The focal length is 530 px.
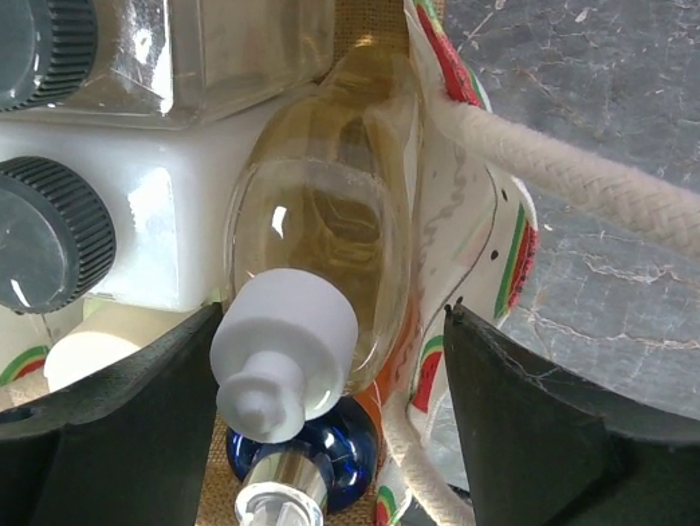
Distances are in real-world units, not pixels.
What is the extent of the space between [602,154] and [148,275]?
22.2 centimetres

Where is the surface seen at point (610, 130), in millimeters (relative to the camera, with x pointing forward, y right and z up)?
(251, 124, 63)

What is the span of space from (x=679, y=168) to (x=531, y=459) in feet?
0.740

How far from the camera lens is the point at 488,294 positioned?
150 millimetres

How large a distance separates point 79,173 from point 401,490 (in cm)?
13.8

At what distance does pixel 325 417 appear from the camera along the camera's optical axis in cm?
17.7

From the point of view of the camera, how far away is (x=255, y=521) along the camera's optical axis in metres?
0.150

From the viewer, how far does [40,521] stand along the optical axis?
59mm

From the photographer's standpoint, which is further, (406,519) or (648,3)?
(406,519)

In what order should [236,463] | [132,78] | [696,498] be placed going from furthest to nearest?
[236,463], [132,78], [696,498]

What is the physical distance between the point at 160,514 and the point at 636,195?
4.09 inches

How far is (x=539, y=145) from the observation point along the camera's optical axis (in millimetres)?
105

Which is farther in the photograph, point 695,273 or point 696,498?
point 695,273

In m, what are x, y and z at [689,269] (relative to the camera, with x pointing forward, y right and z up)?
(0.270, 0.175, -0.003)

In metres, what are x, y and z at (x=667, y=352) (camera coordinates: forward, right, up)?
(0.290, 0.175, -0.049)

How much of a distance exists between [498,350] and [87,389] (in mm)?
78

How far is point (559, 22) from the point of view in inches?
9.31

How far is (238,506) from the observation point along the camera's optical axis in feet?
0.529

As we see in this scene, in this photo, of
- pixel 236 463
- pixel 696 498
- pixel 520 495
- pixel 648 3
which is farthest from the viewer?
pixel 648 3

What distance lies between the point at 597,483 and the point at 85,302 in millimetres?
143

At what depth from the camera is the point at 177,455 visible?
105mm

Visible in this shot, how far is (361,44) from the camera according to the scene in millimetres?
249
